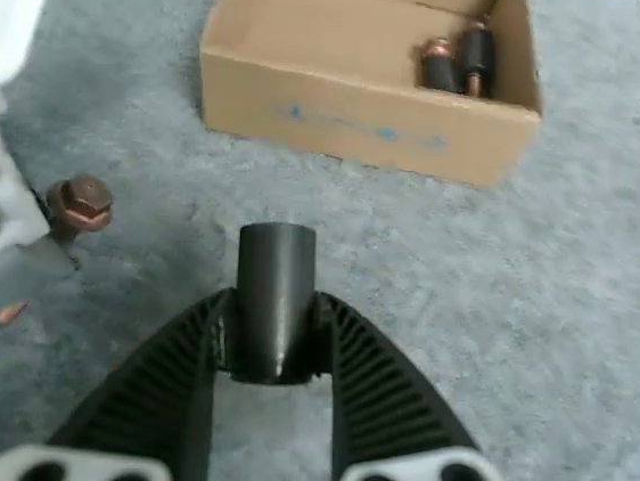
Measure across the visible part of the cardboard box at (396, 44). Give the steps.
Real span ≈ 15.6 cm
Edges: (211, 9), (538, 72)
Span in pixels = √((538 - 211)² + (72 - 9)²) = 333 px
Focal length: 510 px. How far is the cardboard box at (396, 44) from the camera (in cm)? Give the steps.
Depth = focal length · real span / span in pixels = 510 · 15.6 / 333 = 23.9 cm
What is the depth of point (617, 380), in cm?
21.1
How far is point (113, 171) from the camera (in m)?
0.241
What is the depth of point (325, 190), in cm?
24.9
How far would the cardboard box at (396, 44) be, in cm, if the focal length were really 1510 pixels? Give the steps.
Depth = focal length · real span / span in pixels = 1510 · 15.6 / 333 = 70.7 cm
